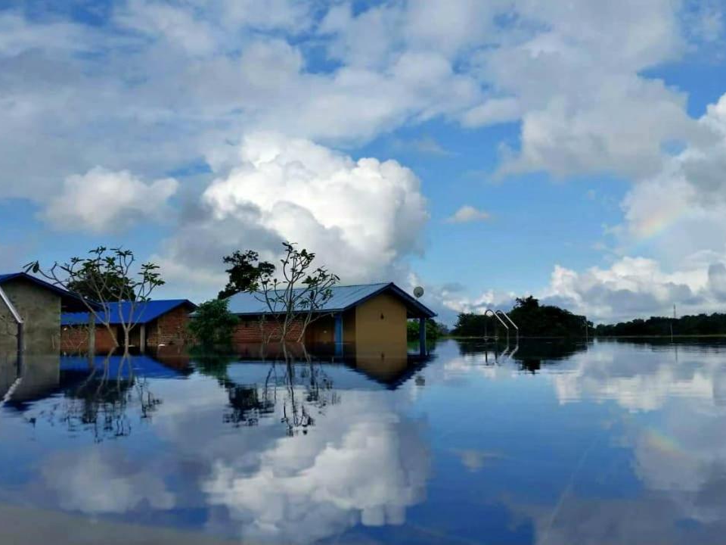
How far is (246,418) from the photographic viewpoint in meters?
8.12

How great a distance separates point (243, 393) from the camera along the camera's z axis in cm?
1086

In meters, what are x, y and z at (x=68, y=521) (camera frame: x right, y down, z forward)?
(-1.60, 1.35, 4.13)

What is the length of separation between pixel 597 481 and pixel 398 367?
12.9m

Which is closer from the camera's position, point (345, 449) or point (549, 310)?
point (345, 449)

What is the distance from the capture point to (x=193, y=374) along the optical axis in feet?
50.6

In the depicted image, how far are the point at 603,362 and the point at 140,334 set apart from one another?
33.8 m

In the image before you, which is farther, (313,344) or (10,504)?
(313,344)

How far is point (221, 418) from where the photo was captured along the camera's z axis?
815 centimetres

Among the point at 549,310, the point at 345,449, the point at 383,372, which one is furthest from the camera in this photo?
the point at 549,310

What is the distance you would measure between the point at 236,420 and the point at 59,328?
28009 millimetres

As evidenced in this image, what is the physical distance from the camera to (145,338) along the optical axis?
46.9m

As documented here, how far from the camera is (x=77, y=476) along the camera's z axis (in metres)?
5.18

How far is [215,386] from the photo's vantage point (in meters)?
12.3

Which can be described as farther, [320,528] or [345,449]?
[345,449]

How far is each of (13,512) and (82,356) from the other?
22994mm

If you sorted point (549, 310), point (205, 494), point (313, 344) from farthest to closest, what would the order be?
1. point (549, 310)
2. point (313, 344)
3. point (205, 494)

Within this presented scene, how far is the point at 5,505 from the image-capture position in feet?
14.5

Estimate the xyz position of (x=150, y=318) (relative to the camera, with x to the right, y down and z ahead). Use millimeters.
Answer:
(-12536, 2708, 45081)

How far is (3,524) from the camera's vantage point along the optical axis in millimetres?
4045

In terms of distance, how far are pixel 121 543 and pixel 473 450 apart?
3219mm

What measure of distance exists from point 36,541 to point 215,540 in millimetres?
889

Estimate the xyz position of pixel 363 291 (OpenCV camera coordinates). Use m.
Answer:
(0.02, 1.11, 43.89)
